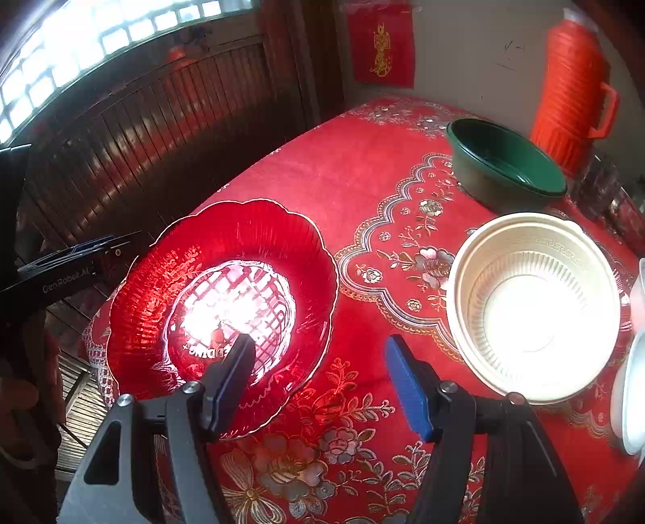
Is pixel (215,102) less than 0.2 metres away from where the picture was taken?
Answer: No
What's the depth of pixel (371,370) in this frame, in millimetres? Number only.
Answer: 161
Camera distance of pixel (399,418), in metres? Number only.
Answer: 0.139
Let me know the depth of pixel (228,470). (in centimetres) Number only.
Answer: 12.6
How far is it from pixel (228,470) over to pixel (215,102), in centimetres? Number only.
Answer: 60.8
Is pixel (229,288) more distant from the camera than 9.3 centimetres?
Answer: Yes
